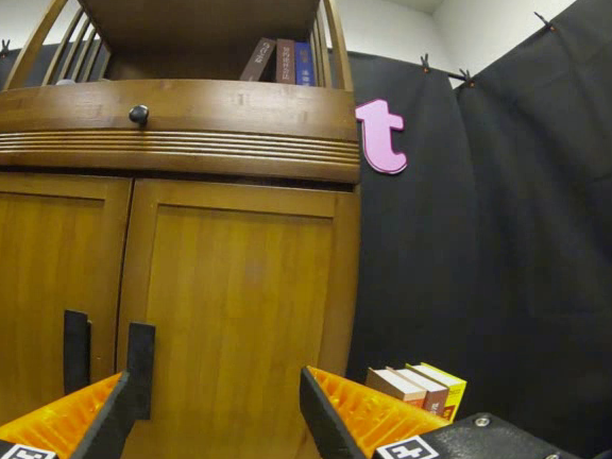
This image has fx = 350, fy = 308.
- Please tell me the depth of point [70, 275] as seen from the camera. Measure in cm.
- approximately 36.0 cm
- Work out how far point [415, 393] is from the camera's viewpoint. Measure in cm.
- approximately 49.5 cm
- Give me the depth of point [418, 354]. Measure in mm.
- approximately 998 mm
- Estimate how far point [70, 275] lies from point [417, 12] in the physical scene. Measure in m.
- approximately 2.744 m
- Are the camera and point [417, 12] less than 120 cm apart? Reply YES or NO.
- NO
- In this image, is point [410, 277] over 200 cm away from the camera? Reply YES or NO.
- NO
